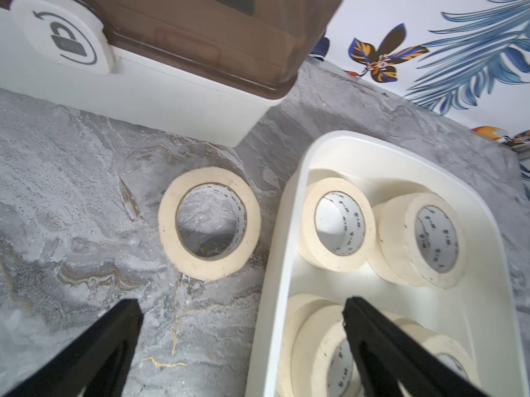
1. From the tips of the fingers, how far forward along the approach axis is the art tape roll at (345, 255) (centimeters)?
Something like 16 centimeters.
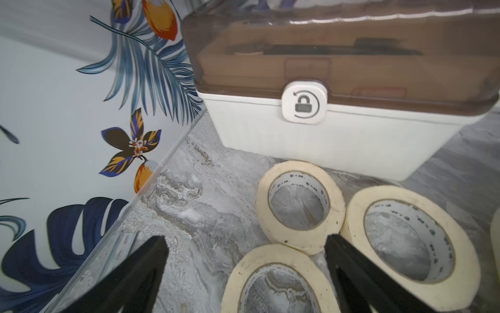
2. From the tips of the fingers, how far forward along the approach axis is the cream art tape roll at (290, 172) (centimeters)?
Something like 16 centimeters.
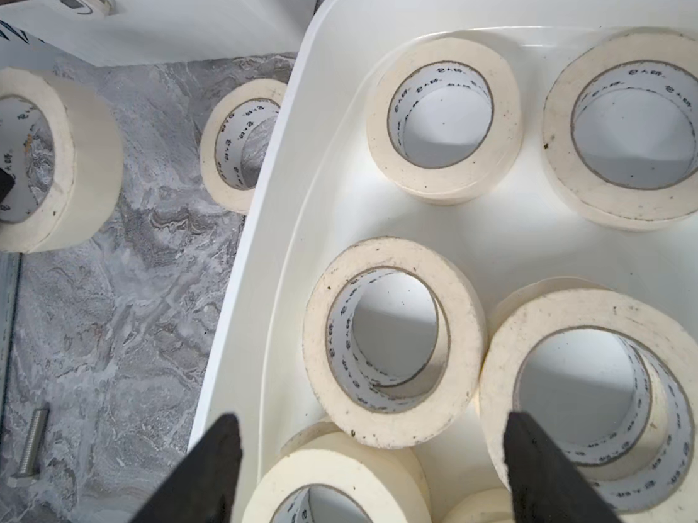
3. From the tips of the fingers, how far forward along the approach axis is the top roll at (456, 98) (centimeters)?
Something like 29 centimeters.
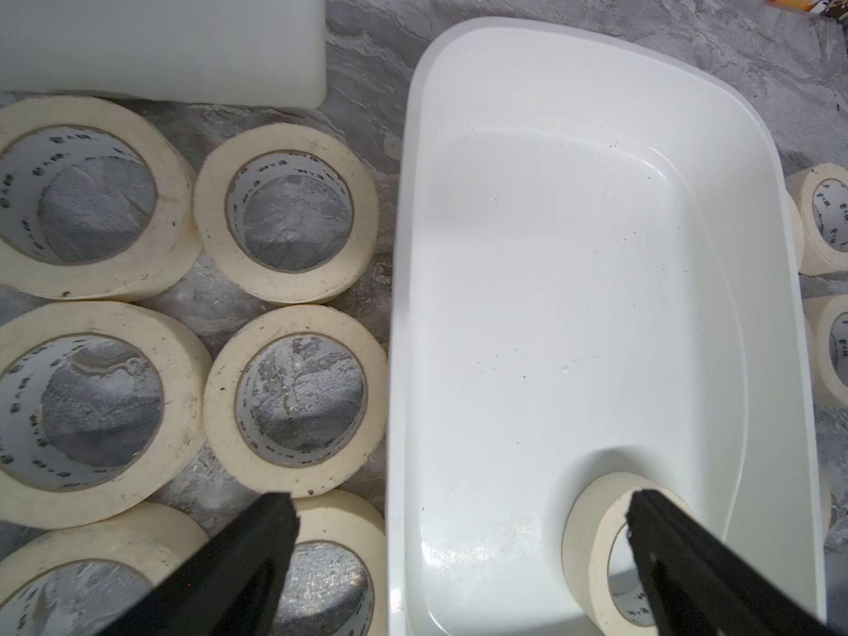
4. From the tips of the fingers, how far forward along the approach axis is the cream art tape roll at (42, 135) (centimeters)?
Something like 17 centimeters.
